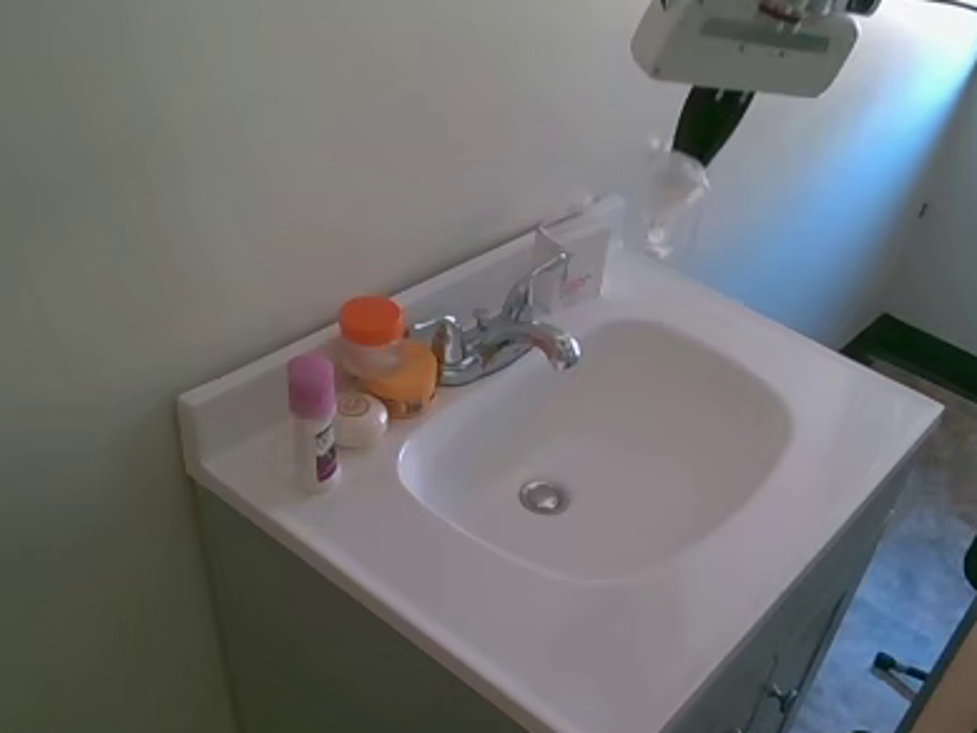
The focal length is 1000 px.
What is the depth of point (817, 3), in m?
0.746
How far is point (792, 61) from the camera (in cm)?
81.7
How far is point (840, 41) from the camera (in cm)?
82.3
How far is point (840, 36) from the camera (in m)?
0.818
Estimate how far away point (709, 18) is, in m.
0.748
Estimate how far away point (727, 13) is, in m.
0.751
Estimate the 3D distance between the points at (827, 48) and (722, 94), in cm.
9.6
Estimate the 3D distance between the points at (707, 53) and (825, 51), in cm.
12.1
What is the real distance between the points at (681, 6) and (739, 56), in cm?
8.1
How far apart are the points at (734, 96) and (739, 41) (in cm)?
5.9
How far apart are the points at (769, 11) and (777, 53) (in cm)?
5.1
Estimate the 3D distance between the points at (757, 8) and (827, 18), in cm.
6.6
